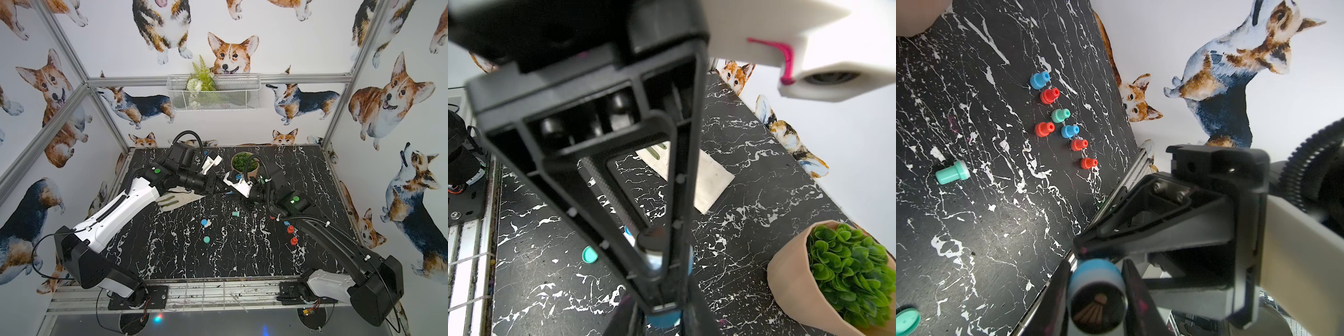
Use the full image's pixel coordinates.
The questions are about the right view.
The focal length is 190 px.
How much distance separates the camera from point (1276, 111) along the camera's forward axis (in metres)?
0.52

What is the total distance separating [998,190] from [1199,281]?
308mm

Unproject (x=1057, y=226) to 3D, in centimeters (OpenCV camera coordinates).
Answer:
(-13.5, 11.6, 38.9)

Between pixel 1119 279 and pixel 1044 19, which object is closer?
pixel 1119 279

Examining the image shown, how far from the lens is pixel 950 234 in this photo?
23.8 centimetres

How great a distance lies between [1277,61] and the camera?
0.47 meters

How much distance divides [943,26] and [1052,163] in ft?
0.85

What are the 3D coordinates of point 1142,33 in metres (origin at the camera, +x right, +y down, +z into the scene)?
(0.062, -0.373, 0.557)

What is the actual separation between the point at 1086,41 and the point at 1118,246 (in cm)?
54.5

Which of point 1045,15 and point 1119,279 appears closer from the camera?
point 1119,279

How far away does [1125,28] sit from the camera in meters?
0.57

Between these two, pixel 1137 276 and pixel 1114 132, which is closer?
pixel 1137 276

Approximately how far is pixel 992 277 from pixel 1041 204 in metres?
0.13

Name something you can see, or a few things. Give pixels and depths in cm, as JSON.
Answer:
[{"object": "blue stamp", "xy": [1098, 303], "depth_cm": 7.9}]

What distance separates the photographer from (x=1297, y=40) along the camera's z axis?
442 millimetres

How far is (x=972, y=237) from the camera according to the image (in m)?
0.26

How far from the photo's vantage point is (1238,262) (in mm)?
112

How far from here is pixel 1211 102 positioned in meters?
0.57
